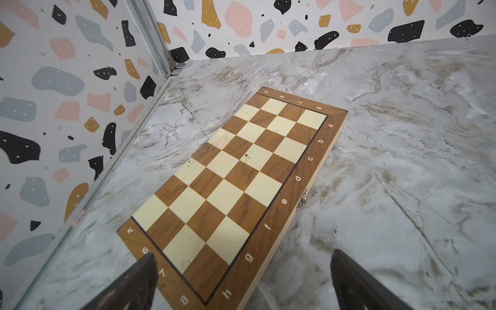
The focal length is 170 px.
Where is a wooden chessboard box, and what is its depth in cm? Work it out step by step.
Position in the image: (236, 174)
Endpoints: (159, 290), (339, 108)
Size in the image = sqrt((339 - 159)^2 + (290 - 108)^2) = 256 px
Actual size: about 23.9 cm
Depth = focal length * actual size / size in the image = 170 * 23.9 / 256 = 15.9 cm
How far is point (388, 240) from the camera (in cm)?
14.8
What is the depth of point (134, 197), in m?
0.206
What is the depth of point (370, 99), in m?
0.253
